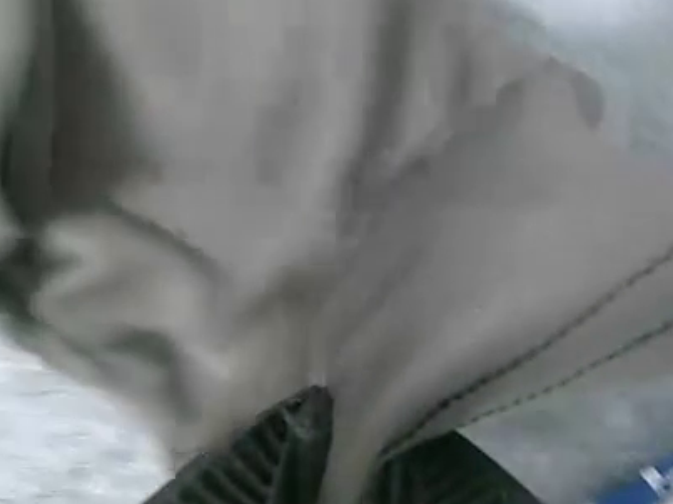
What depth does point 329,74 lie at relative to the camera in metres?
0.187

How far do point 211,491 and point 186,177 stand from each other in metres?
0.114

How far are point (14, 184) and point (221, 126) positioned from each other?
0.186ft

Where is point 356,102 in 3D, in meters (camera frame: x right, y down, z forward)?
(0.005, -0.037, 0.188)

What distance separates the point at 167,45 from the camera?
19.1 cm

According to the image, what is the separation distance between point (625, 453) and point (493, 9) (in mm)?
139

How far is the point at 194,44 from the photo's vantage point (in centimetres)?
19.0

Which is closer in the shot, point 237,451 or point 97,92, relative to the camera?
point 237,451

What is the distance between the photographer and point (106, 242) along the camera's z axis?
206 millimetres

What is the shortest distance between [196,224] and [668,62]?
128 mm

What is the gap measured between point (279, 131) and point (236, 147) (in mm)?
12

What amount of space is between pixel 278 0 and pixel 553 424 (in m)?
0.143

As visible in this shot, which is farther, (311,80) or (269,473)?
(311,80)

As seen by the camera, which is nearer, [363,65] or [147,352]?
[363,65]

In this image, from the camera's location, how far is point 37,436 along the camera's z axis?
0.237 m

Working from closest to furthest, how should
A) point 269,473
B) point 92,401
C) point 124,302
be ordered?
point 269,473
point 124,302
point 92,401

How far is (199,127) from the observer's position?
0.197m

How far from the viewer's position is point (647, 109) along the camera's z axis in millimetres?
190

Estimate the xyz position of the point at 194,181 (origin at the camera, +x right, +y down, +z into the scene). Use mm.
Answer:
(-37, -18, 201)

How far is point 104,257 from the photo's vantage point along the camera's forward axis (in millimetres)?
206

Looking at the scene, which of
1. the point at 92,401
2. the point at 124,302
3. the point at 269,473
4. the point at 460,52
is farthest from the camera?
the point at 92,401

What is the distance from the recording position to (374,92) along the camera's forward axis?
0.614 feet

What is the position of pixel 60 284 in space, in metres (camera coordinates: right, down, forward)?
(-0.073, 0.009, 0.208)
